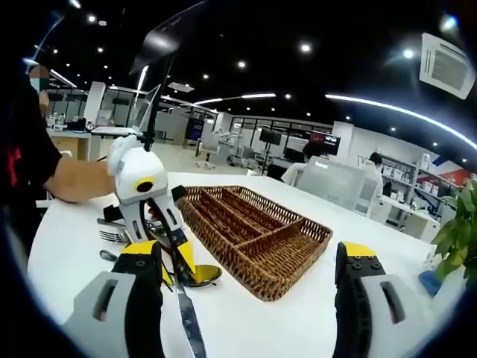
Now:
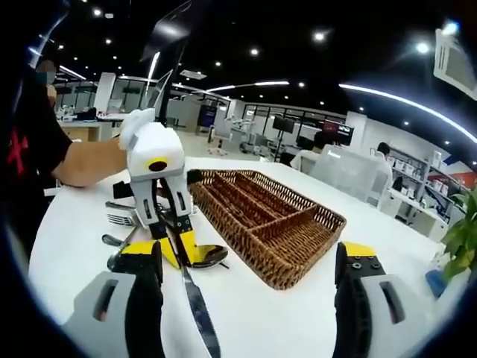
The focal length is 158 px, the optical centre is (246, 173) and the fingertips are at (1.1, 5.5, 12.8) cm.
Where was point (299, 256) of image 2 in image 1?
[287, 268]
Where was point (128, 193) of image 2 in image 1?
[118, 216]
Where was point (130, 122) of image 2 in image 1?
[115, 148]
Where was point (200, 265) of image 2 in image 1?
[192, 283]
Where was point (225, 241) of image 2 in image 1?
[213, 256]
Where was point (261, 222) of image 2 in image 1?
[248, 238]
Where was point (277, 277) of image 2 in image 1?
[265, 290]
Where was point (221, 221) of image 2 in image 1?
[209, 237]
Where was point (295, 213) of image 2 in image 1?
[281, 228]
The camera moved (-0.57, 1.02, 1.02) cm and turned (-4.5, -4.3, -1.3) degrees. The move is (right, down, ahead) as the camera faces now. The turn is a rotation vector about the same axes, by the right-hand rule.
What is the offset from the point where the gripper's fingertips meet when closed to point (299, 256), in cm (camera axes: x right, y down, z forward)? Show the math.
Same point in image 1: (287, 268)
Lens distortion: too large to triangulate
Depth ≈ 24.1 cm
Right of the camera ≈ 9.4 cm
Down from the camera ≈ 14.6 cm
From the fingertips = (right, down, depth) - fingertips = (9.4, 14.6, 24.1) - (1.1, 5.5, 12.8) = (8.3, 9.1, 11.3) cm
Is that point where the fingertips would close? no
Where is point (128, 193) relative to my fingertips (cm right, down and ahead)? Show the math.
Same point in image 1: (118, 216)
Lens distortion: too large to triangulate
Depth ≈ 17.5 cm
Right of the camera ≈ -16.6 cm
Down from the camera ≈ 2.8 cm
From the fingertips = (right, down, depth) - fingertips = (-16.6, 2.8, 17.5) - (1.1, 5.5, 12.8) = (-17.7, -2.7, 4.7) cm
Is that point where the fingertips would close? no
